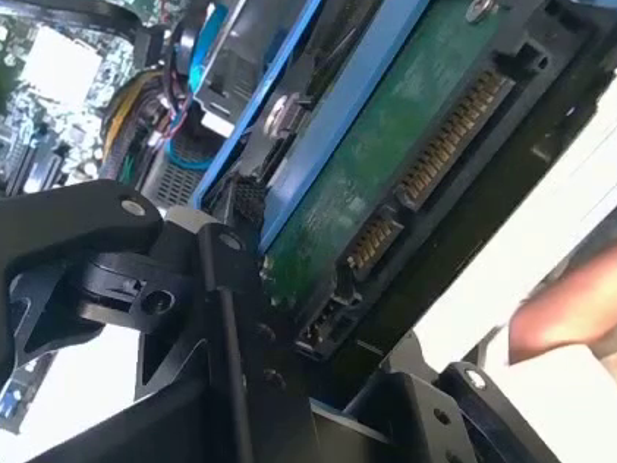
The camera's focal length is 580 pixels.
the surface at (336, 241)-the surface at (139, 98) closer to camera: The surface at (336, 241).
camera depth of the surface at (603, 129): 47.9 centimeters.
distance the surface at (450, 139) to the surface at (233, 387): 5.4 centimeters.
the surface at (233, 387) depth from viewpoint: 7.5 centimeters.
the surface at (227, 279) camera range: 10.0 centimeters.
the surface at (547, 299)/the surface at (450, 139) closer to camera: The surface at (450, 139).
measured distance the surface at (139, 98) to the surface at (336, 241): 27.8 centimeters.
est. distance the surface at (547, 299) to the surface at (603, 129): 27.0 centimeters.
